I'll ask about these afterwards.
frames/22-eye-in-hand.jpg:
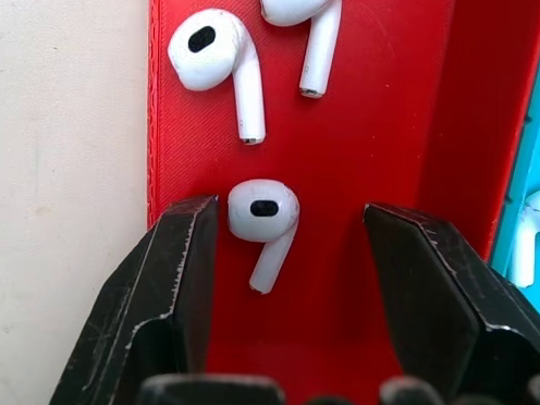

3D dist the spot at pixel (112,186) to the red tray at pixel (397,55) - 75 millimeters
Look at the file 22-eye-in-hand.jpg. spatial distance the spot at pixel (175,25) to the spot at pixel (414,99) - 58 millimeters
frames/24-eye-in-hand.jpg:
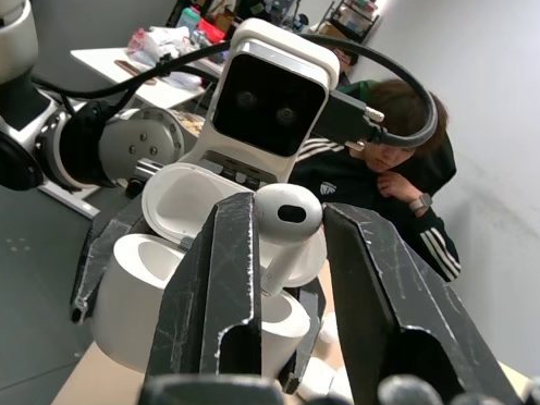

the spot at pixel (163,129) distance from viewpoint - 262 millimeters
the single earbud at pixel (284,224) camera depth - 99 millimeters
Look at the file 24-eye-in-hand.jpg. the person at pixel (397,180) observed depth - 1040 millimeters
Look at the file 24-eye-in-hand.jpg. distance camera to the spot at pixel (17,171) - 298 millimeters
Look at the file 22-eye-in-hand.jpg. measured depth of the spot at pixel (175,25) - 92 millimeters
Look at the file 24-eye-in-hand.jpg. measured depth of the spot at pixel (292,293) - 159 millimeters
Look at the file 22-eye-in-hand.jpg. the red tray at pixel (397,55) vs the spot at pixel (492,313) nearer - The spot at pixel (492,313)
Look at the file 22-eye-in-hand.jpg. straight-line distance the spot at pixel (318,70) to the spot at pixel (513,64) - 38 millimeters
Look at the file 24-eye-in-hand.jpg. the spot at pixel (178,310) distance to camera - 63 millimeters
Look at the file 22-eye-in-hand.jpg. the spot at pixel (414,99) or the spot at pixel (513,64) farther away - The spot at pixel (414,99)
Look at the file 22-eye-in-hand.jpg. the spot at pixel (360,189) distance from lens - 108 millimeters
